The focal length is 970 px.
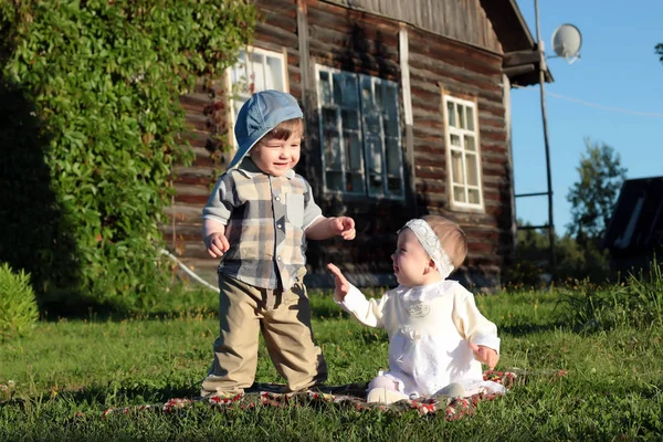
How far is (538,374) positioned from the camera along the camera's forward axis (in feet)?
16.1

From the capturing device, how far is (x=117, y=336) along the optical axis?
8258 millimetres

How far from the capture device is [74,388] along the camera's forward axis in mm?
5941

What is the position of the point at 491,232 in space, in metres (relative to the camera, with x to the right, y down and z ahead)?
(2.86, 0.21, 17.30)

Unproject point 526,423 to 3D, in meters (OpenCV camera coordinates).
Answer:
(0.76, 0.79, 3.75)

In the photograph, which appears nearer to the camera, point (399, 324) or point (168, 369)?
point (399, 324)

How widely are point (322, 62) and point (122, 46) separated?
4126 millimetres

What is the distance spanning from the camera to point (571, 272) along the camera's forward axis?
2128 centimetres

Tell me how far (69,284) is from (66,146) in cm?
144

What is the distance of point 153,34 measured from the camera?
10.8 metres

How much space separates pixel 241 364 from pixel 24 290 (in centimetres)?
491

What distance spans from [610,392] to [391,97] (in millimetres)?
11034

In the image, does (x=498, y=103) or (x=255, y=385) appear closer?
(x=255, y=385)

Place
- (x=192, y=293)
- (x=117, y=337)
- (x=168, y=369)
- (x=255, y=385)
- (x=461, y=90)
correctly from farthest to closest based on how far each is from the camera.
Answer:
(x=461, y=90) > (x=192, y=293) > (x=117, y=337) > (x=168, y=369) > (x=255, y=385)

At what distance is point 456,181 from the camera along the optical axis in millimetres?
16734

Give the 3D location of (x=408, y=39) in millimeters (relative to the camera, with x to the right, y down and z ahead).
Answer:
(1247, -2952, 15695)

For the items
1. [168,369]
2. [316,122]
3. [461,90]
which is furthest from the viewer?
[461,90]

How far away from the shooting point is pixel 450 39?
16.6 metres

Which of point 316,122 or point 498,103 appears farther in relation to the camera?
point 498,103

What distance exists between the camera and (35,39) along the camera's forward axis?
32.0 ft

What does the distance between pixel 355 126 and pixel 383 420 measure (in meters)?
10.8

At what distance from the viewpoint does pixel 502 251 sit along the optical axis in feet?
58.1

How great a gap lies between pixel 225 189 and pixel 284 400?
104 cm
